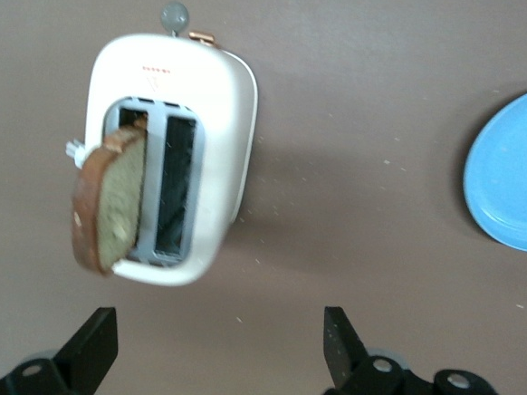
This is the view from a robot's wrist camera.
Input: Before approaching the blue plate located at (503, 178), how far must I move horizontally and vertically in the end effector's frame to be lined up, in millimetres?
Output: Right by 320mm, then up by 44mm.
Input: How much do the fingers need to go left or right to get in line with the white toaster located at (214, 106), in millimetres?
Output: Left by 13mm.
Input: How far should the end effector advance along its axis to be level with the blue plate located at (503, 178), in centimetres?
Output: 25.5cm.
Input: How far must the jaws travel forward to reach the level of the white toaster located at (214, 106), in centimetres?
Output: 12.1cm.
